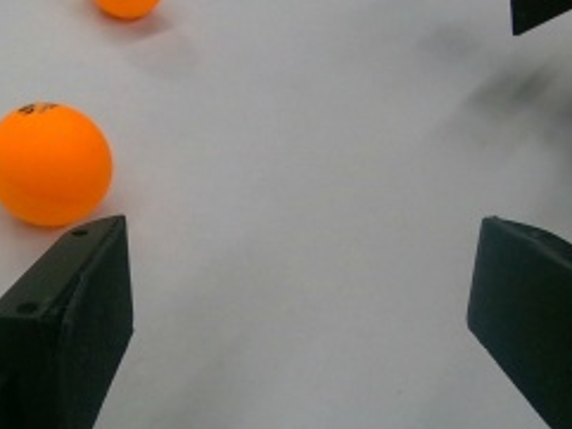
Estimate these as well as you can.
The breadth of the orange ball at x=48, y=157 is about 1.5 inches.
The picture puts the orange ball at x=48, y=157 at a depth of 6.1 inches.
